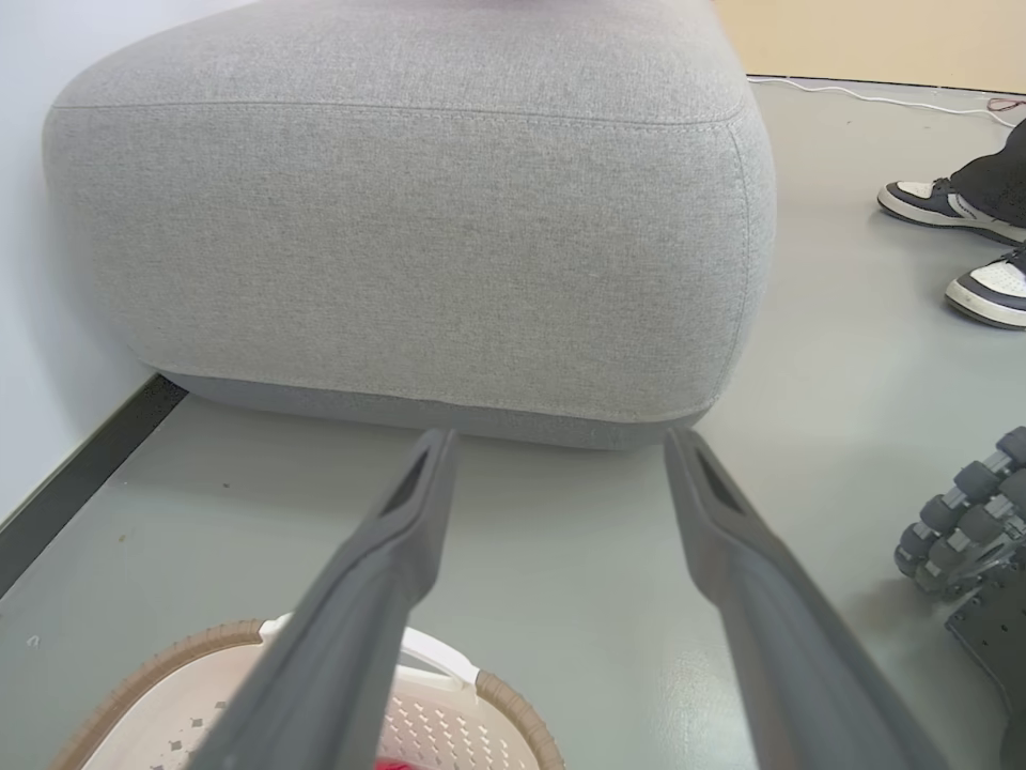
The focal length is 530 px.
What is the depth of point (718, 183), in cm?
31.3
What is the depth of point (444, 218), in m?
0.325
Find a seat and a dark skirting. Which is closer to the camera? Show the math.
Seat: pixel (421, 235), depth ≈ 33.3 cm
Dark skirting: pixel (26, 512), depth ≈ 44.3 cm
Compare the depths: 33.3 < 44.3
Closer to the camera: seat
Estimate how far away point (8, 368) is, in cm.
41.8
